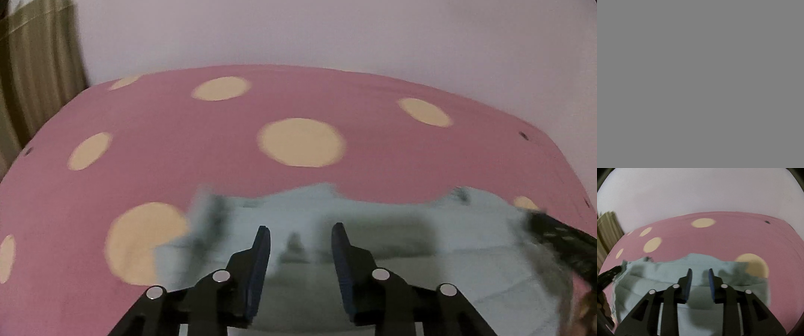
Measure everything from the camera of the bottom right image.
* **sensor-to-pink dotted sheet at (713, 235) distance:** 28.7 cm.
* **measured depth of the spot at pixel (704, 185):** 35.4 cm.
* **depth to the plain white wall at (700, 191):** 38.3 cm.
